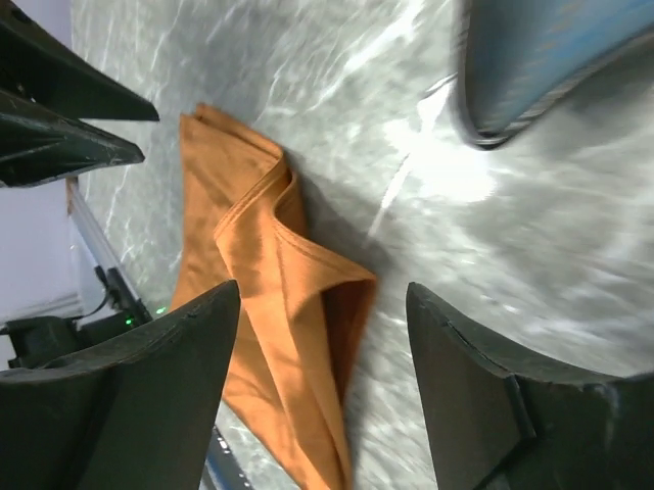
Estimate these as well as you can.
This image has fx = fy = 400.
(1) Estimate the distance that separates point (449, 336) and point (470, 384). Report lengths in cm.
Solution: 1.6
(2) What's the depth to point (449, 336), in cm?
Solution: 9.3
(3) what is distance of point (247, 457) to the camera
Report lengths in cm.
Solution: 40.9
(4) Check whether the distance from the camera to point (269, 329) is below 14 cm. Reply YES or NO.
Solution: NO
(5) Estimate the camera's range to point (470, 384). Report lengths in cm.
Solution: 7.8
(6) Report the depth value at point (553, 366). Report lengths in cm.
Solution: 7.3
